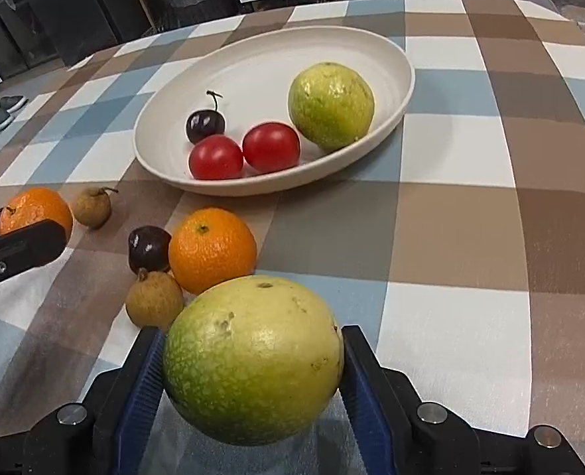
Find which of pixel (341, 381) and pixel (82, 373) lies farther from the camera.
pixel (82, 373)
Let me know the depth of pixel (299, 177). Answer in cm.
22.0 cm
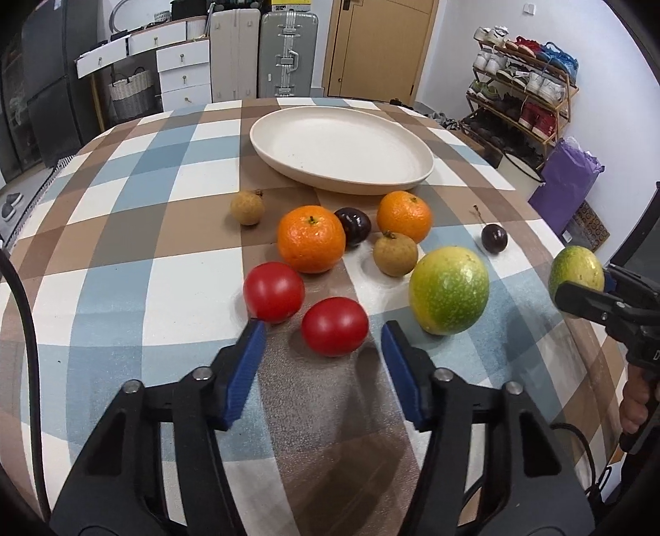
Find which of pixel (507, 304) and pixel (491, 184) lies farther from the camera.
pixel (491, 184)
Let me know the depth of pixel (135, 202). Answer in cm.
19.8 cm
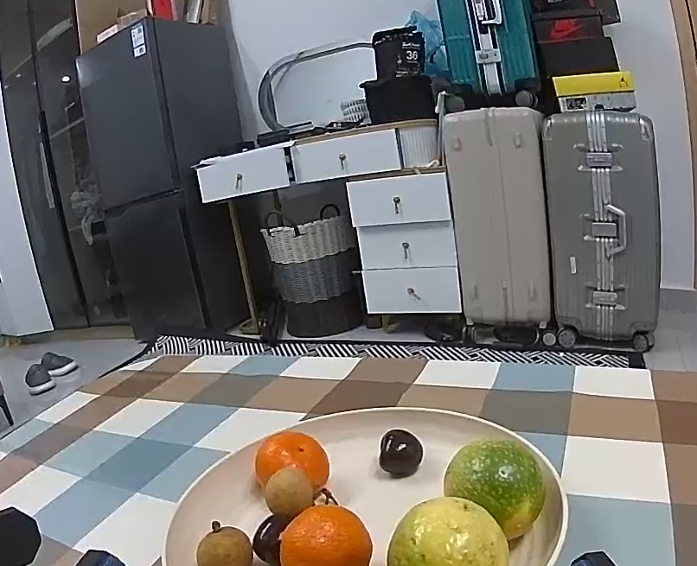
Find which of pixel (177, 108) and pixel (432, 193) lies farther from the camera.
pixel (177, 108)
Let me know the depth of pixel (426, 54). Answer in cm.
192.9 cm
